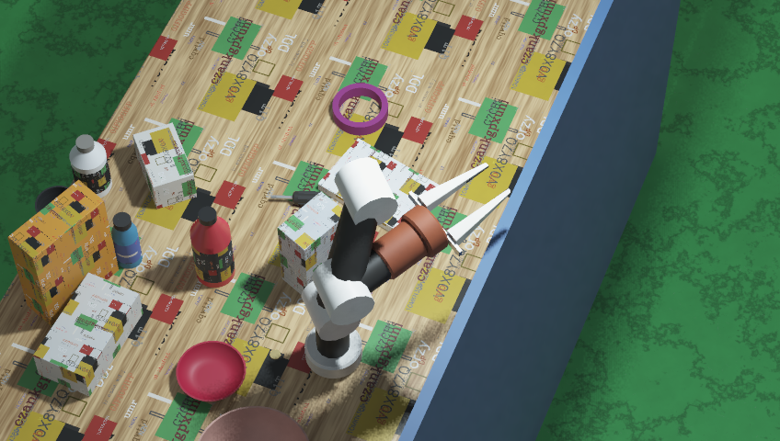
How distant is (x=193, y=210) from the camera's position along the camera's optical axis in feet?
11.953

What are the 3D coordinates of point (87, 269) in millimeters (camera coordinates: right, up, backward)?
(-496, -81, -3496)

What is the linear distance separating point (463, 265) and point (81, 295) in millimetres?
636

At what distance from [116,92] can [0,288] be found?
1.888ft

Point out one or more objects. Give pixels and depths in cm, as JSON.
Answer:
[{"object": "screwdriver", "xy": [298, 197], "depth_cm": 362.8}, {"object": "bottle", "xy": [212, 249], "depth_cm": 345.9}]

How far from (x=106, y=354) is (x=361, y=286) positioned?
523mm

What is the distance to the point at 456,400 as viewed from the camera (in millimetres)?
3340

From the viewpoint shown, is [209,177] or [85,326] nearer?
[85,326]

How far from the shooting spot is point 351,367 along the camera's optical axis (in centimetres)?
344.3

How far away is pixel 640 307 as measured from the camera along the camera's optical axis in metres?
4.594

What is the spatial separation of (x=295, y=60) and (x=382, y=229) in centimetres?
39.8

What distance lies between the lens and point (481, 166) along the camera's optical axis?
10.659 feet

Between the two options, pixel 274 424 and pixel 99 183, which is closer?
pixel 274 424

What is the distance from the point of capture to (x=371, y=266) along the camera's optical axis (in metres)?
3.162

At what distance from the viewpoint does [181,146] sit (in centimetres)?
363.7

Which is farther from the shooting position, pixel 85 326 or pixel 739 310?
pixel 739 310

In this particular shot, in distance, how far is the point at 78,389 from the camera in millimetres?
3438

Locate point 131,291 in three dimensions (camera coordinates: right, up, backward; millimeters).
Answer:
(-423, -116, -3478)
